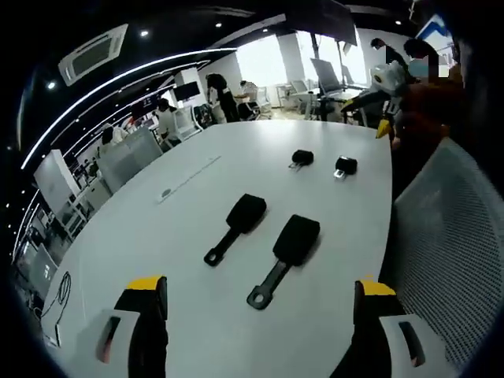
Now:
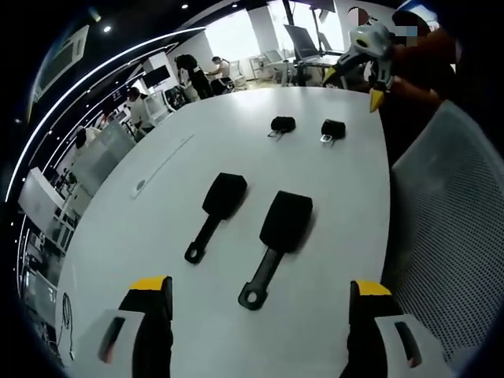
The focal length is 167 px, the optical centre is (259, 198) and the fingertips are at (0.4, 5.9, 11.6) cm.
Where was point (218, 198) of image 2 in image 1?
[240, 215]
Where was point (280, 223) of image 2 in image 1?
[292, 240]
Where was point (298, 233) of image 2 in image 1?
[305, 250]
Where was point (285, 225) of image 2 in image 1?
[296, 242]
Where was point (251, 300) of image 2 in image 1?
[258, 300]
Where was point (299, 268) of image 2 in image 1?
[303, 279]
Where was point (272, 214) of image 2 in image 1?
[285, 233]
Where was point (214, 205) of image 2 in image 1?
[236, 220]
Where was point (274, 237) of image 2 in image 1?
[285, 251]
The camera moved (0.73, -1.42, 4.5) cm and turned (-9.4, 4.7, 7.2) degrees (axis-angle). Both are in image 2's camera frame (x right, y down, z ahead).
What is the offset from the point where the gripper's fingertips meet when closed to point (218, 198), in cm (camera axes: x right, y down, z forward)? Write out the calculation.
In image 1: (240, 215)
Lens distortion: small
Without the rotation = (240, 215) rotated by (9.4, -4.7, -7.2) degrees = (227, 191)
Shift in x = 227 - 218 = 9 px, too small to triangulate
Depth by eye ~ 25.5 cm
Right of the camera = (x - centre x) * depth / focal length = (218 - 259) * 25.5 / 167 = -6.3 cm
Down from the camera = (y - centre y) * depth / focal length = (198 - 198) * 25.5 / 167 = 0.0 cm
Offset = (right, down, depth) - fingertips = (-6.3, 0.0, 25.5) - (0.4, 5.9, 11.6) = (-6.7, -5.9, 13.9) cm
Is that point where the fingertips would close? no
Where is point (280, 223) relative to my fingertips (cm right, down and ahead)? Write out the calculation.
In image 1: (292, 240)
Lens distortion: too large to triangulate
Depth by eye ~ 19.9 cm
Right of the camera = (x - centre x) * depth / focal length = (280 - 259) * 19.9 / 167 = 2.5 cm
Down from the camera = (y - centre y) * depth / focal length = (223 - 198) * 19.9 / 167 = 3.0 cm
Offset = (right, down, depth) - fingertips = (2.5, 3.0, 19.9) - (0.4, 5.9, 11.6) = (2.1, -2.9, 8.3) cm
Is that point where the fingertips would close? no
